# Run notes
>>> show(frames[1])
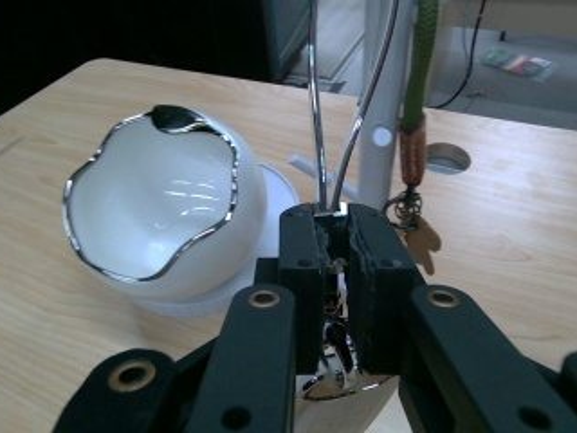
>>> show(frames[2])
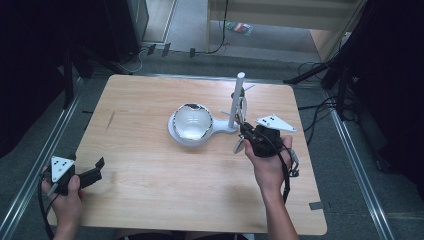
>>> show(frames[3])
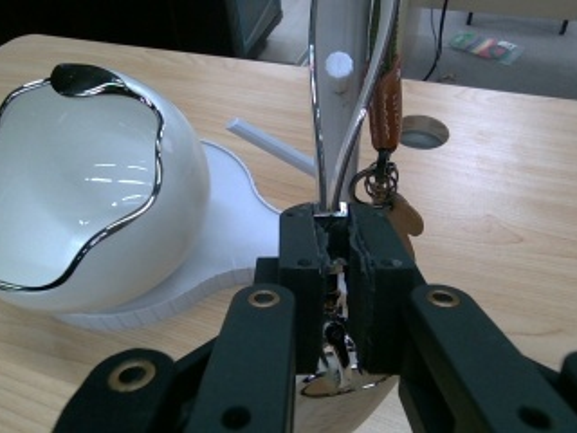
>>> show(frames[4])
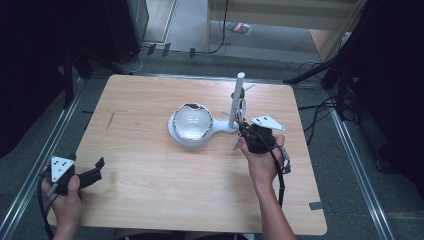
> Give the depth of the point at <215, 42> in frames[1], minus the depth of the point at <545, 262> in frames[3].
134.2 cm.
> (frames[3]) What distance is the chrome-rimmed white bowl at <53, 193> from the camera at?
Approximately 25.5 cm.
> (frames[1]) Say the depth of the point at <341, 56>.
Approximately 193.9 cm.
